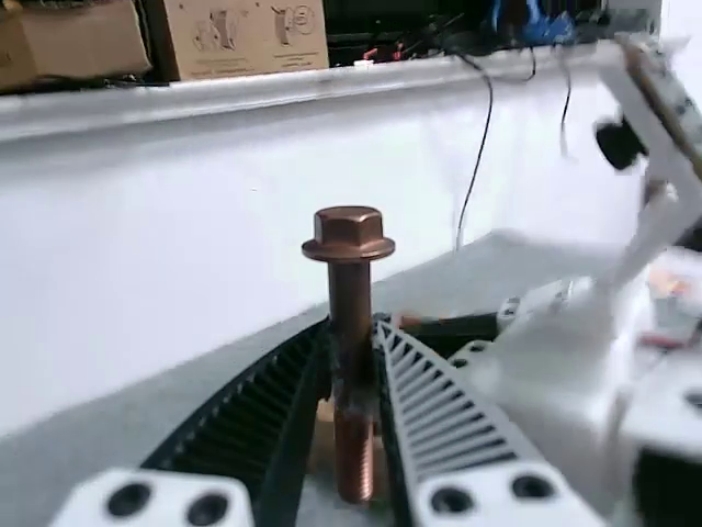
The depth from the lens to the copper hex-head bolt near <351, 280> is 11.1 centimetres.
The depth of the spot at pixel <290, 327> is 56.1 centimetres.
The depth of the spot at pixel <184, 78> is 48.1 centimetres.
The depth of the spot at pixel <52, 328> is 42.6 centimetres.
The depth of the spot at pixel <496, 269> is 63.4 centimetres.
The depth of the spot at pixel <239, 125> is 50.7 centimetres.
